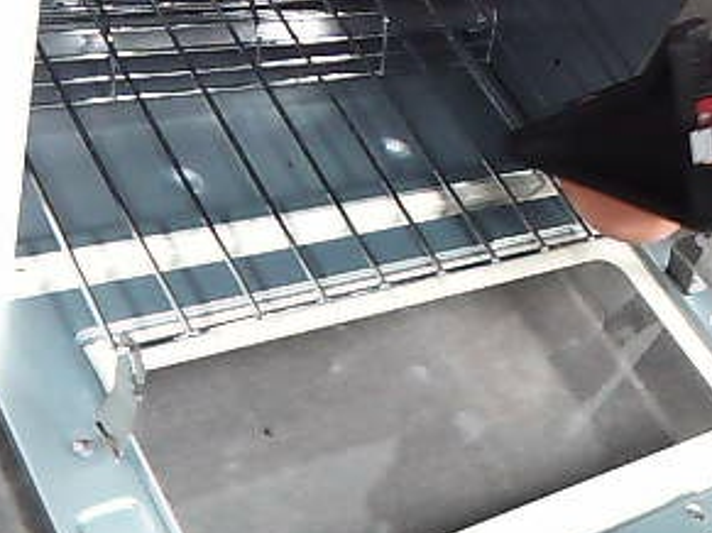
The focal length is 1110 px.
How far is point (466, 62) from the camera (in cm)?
52.6
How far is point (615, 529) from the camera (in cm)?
38.9
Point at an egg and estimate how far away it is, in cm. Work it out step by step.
Position in the image: (615, 209)
Endpoints: (567, 200), (665, 238)
Size in the image = sqrt((665 - 567)**2 + (238 - 200)**2) = 105 px
Actual size ~ 4.3 cm
Depth = focal length * actual size / size in the image = 1110 * 4.3 / 105 = 45.5 cm
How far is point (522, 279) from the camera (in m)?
0.500
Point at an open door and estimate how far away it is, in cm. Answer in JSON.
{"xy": [431, 465], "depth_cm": 42.3}
